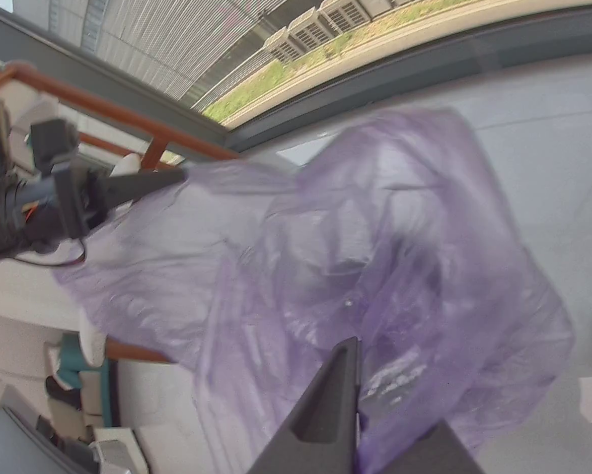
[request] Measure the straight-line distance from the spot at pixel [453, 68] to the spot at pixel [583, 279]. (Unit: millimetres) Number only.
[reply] 451
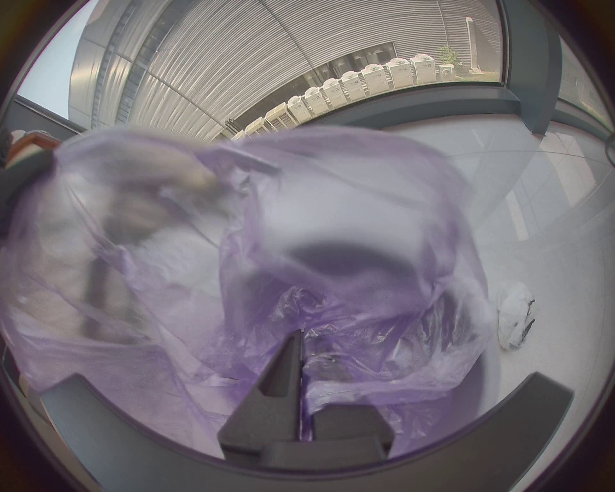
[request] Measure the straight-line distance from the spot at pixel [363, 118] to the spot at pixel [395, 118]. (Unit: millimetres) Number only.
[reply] 82
